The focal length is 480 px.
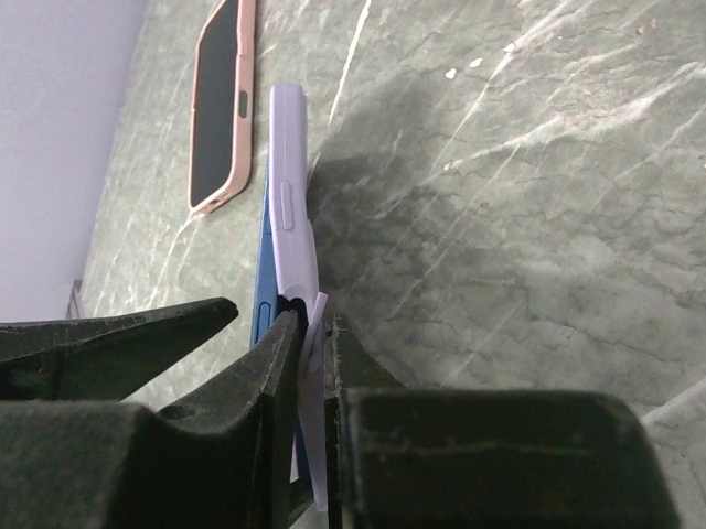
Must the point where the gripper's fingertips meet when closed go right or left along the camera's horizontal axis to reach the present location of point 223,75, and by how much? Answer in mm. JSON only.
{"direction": "left", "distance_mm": 75}

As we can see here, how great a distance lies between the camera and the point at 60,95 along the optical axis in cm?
59.5

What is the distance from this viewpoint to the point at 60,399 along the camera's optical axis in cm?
14.7

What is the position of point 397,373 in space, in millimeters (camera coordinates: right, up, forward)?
(16, -40, 178)

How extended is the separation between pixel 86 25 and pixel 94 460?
71.2 centimetres

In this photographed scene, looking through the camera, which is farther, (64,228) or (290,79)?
(64,228)

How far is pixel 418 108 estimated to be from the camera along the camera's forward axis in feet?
0.614

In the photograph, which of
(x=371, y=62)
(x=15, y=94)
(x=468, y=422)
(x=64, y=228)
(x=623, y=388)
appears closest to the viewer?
(x=468, y=422)

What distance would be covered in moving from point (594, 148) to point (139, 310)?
0.408 metres

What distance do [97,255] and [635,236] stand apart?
64.0cm

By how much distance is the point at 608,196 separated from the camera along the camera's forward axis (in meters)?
0.128

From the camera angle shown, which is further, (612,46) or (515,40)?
(515,40)

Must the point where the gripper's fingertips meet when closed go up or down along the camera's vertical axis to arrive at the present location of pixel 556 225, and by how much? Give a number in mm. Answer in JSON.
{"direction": "up", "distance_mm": 29}

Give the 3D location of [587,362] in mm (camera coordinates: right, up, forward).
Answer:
(61, -25, 127)

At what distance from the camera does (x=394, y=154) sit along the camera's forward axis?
0.637ft

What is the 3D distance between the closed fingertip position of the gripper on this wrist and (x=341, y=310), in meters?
0.059

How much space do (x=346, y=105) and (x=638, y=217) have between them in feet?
0.464

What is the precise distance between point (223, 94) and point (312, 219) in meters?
0.135

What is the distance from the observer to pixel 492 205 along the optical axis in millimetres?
155

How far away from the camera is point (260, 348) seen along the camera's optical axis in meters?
0.108

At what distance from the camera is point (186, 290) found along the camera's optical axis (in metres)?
0.349

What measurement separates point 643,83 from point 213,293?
26.0 centimetres

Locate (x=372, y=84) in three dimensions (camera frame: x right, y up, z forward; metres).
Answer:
(0.008, 0.080, 0.211)

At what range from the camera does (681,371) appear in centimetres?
11.1

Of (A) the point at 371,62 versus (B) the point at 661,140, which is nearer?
(B) the point at 661,140

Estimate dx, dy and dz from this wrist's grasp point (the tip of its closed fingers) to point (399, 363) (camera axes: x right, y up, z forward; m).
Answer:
(0.029, -0.018, 0.028)

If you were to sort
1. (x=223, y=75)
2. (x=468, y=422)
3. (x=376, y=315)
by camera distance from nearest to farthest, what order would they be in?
(x=468, y=422) < (x=376, y=315) < (x=223, y=75)
